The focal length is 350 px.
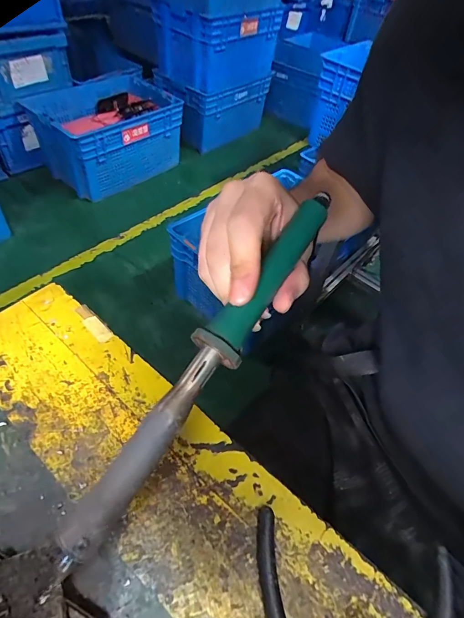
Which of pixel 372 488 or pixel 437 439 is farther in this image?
pixel 372 488

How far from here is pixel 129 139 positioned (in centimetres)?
144.2

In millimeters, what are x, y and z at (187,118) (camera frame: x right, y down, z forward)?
(-216, -919, 1694)

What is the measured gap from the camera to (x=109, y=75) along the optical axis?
1.68 m

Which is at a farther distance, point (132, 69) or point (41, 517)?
point (132, 69)

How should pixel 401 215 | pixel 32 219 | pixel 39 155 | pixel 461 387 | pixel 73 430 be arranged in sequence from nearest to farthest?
1. pixel 73 430
2. pixel 461 387
3. pixel 401 215
4. pixel 32 219
5. pixel 39 155

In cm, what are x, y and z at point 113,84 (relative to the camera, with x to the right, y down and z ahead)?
(-56.5, -106.9, 167.8)

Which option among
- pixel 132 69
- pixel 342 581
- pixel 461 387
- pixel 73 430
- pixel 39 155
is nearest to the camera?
pixel 342 581

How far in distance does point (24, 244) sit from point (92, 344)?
1.31 meters

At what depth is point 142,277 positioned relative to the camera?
1317 mm

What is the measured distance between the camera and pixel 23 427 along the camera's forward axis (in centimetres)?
23.5

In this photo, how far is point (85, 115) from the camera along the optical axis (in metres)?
1.60

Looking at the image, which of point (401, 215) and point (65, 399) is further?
point (401, 215)

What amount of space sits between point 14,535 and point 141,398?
10.2 cm

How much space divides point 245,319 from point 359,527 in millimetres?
221

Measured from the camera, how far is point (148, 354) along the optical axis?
3.635ft

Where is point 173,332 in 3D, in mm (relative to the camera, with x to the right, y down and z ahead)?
(-188, 76, 1138)

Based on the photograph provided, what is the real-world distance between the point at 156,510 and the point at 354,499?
19.0cm

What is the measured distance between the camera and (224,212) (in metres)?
0.23

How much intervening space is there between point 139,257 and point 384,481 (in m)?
1.25

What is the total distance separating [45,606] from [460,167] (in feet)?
1.08

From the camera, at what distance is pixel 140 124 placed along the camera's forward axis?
145.0cm

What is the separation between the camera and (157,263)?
137.7cm
